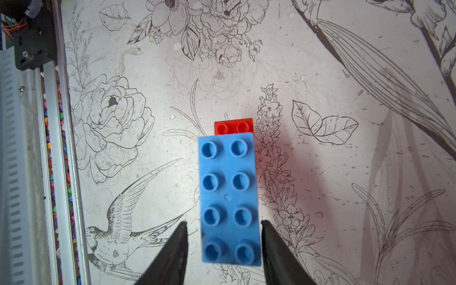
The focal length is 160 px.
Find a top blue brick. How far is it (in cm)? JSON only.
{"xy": [228, 195], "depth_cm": 8.6}
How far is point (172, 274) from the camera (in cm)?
6.9
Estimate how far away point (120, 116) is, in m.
0.219
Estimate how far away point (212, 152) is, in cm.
9.0
